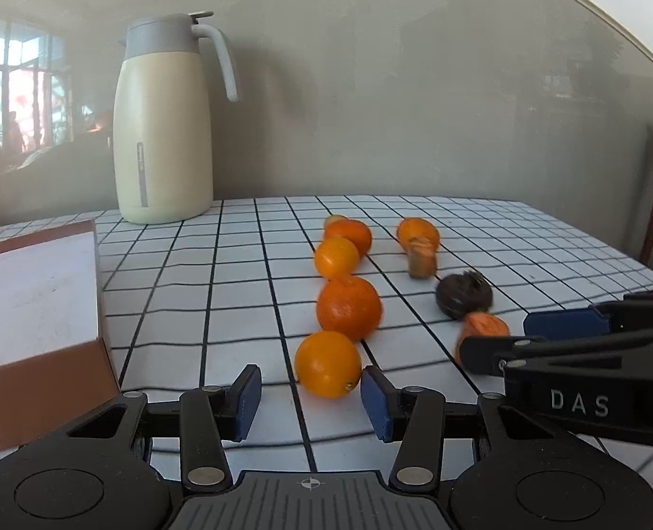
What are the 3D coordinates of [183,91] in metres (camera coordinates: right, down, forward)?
(-0.165, -0.207, 0.362)

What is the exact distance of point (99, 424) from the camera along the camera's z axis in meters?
0.072

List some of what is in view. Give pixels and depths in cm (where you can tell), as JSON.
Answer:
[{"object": "orange carrot-like stub", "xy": [485, 328]}, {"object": "dark round fruit", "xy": [463, 295], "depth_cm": 23.3}, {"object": "cream jug", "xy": [164, 136], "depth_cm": 36.6}, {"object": "shallow brown box", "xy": [16, 388], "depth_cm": 10.0}, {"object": "checked tablecloth", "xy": [197, 293], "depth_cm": 26.1}]

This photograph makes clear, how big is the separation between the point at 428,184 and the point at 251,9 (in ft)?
1.405

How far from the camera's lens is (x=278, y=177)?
55.6cm

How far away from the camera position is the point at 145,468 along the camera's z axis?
0.180 feet

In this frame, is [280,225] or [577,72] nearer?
[280,225]

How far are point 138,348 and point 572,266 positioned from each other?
0.460 m

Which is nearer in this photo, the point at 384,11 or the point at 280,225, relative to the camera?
the point at 280,225

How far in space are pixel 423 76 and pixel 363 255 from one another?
41.7 centimetres

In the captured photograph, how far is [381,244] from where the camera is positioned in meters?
0.380

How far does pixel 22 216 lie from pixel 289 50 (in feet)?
1.769

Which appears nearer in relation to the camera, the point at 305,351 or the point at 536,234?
the point at 305,351

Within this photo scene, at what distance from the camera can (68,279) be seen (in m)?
0.254

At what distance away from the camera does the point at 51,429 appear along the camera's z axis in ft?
0.376

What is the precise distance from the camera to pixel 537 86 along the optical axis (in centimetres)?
58.7

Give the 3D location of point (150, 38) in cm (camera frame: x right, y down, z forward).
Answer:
(-20.3, -27.4, 32.2)

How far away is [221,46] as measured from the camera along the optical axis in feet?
1.167
